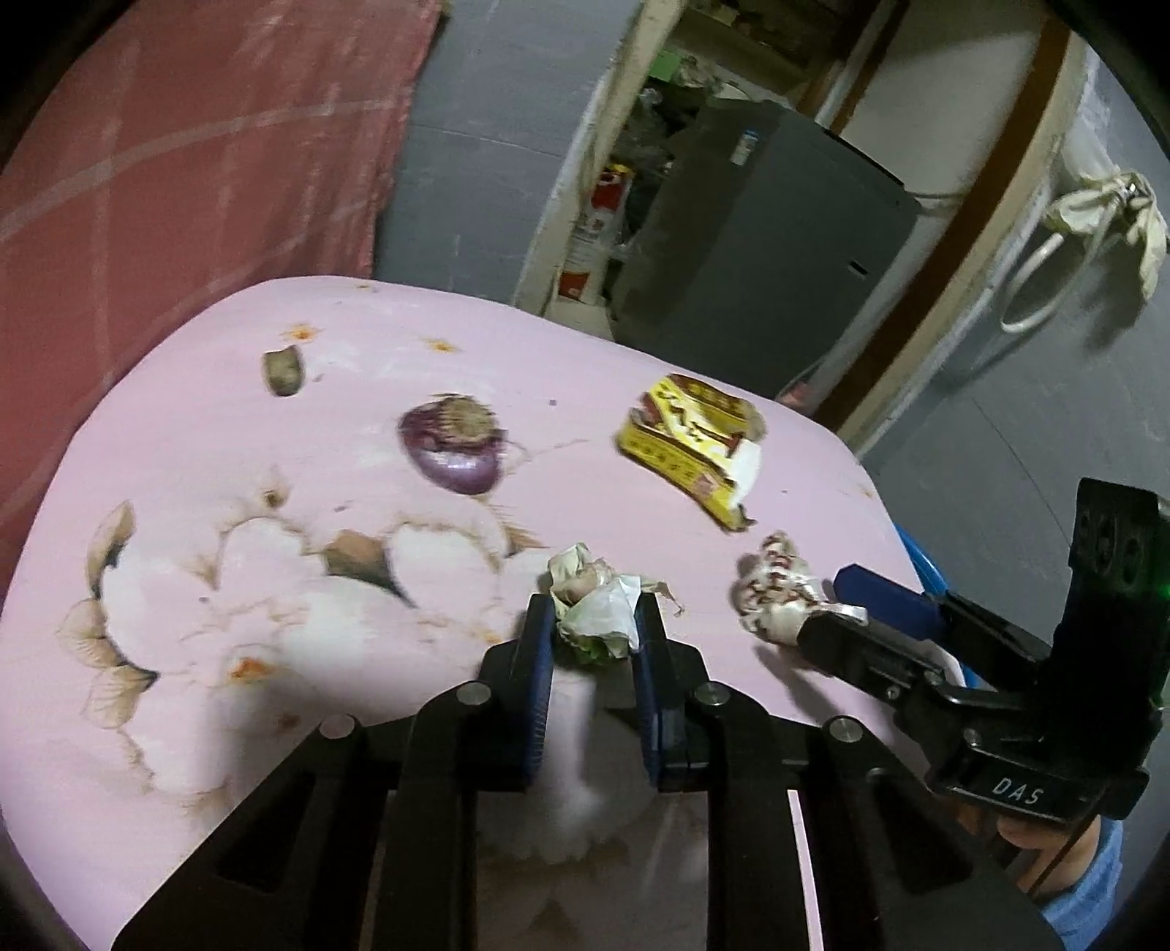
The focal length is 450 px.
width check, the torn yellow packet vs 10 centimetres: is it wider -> no
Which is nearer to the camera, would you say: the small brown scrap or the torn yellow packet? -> the small brown scrap
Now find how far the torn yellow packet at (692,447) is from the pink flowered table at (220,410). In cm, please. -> around 20.0 centimetres
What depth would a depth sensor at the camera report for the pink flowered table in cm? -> around 12.7 centimetres
